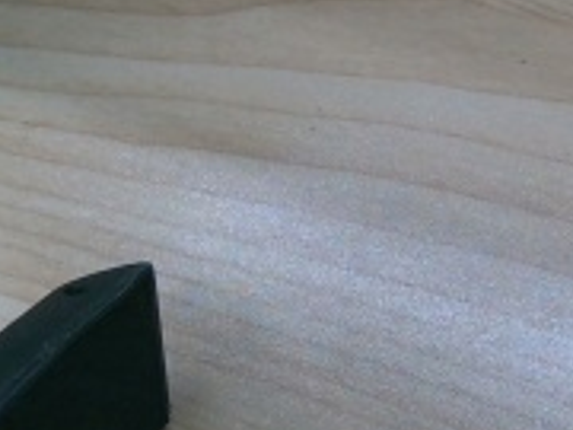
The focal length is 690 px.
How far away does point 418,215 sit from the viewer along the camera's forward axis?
13.5 centimetres

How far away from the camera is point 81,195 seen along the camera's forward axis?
0.156m

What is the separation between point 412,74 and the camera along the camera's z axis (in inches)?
5.93

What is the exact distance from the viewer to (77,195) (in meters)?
0.156

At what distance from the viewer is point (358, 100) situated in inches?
5.93

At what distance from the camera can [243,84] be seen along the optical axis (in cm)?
16.0

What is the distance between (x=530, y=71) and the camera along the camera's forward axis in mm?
144

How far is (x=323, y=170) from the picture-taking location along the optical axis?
0.144 m
